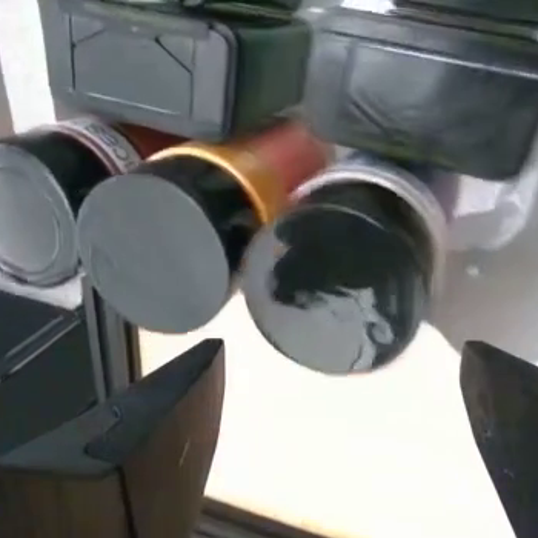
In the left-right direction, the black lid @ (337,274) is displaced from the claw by 0.3 cm to the left.
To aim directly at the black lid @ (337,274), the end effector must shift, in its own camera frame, up.
